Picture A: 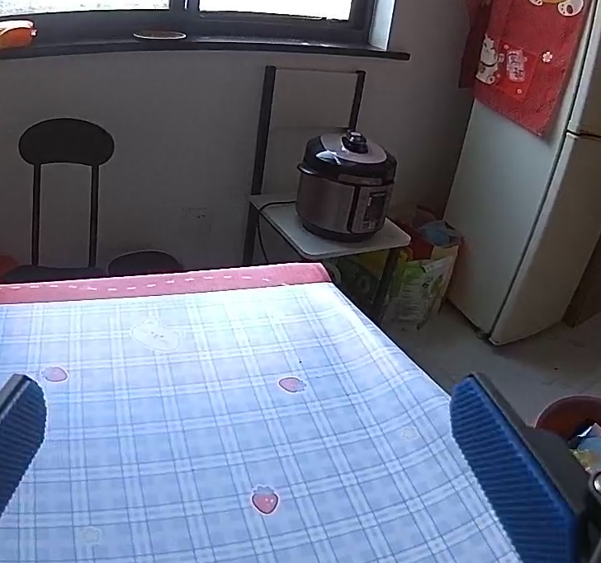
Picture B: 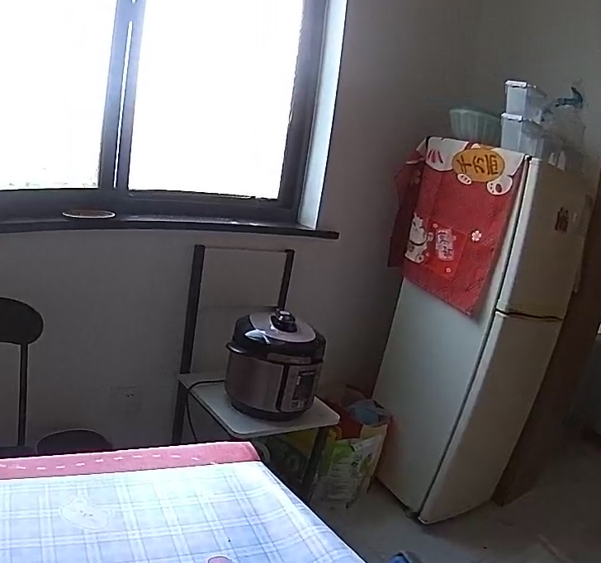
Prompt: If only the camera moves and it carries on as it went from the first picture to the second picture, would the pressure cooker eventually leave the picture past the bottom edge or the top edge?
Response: The bottom edge.

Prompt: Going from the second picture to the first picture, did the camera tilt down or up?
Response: Down.

